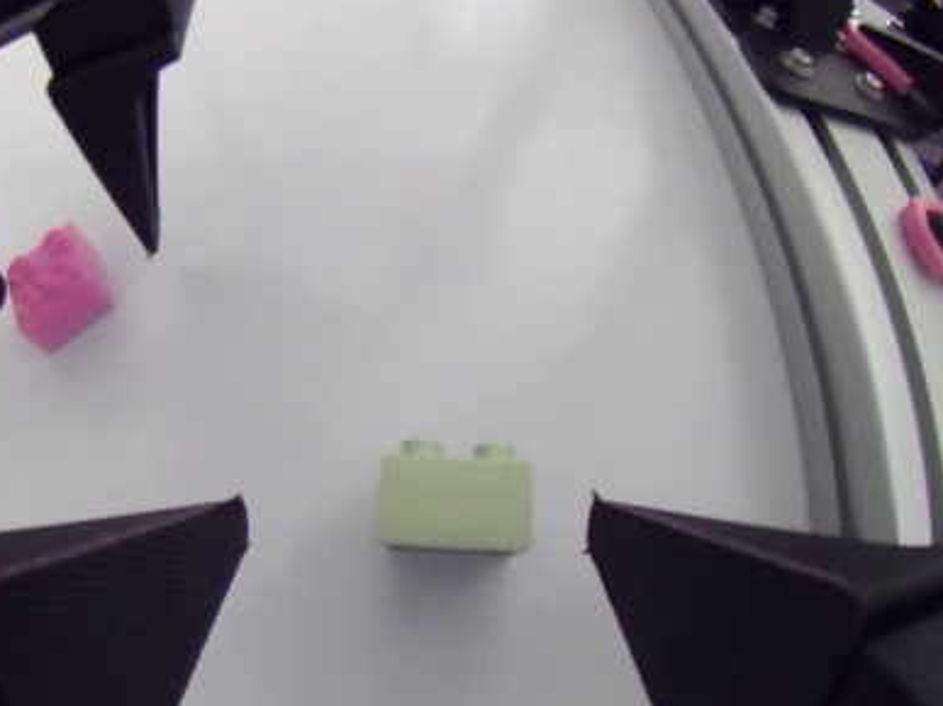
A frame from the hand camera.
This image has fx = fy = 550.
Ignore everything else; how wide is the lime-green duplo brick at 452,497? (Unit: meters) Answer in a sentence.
The lime-green duplo brick at 452,497 has a width of 0.019 m.
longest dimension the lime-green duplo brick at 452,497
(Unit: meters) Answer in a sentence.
Taking its longest dimension, the lime-green duplo brick at 452,497 measures about 0.031 m.
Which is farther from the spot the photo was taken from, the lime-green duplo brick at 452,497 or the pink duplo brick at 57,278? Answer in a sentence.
Of the lime-green duplo brick at 452,497 and the pink duplo brick at 57,278, the more distant from the viewpoint is the pink duplo brick.
